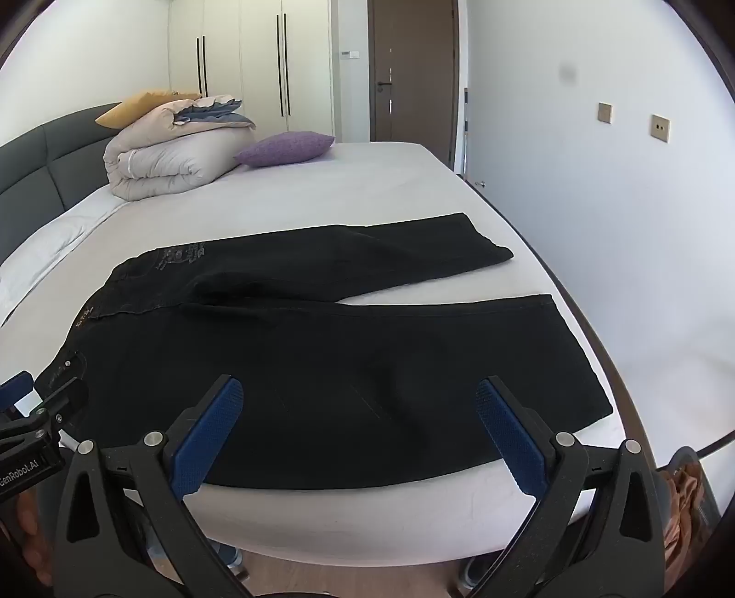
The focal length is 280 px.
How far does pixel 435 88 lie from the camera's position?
2166mm

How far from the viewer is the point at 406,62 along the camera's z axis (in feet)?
6.661

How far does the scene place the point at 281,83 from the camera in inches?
72.14

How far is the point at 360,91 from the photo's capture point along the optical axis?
7.395ft

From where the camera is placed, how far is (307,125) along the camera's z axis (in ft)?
6.820

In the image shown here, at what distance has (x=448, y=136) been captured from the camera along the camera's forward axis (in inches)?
96.60

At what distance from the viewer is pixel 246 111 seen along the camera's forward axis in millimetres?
1985

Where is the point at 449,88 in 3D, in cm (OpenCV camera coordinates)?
(83.4, -206.3, 214.2)

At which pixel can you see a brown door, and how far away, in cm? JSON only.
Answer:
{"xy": [414, 69], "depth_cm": 207.1}

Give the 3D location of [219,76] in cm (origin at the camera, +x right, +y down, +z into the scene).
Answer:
(-131.1, -203.0, 175.1)

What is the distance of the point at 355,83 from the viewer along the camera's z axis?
2.207m
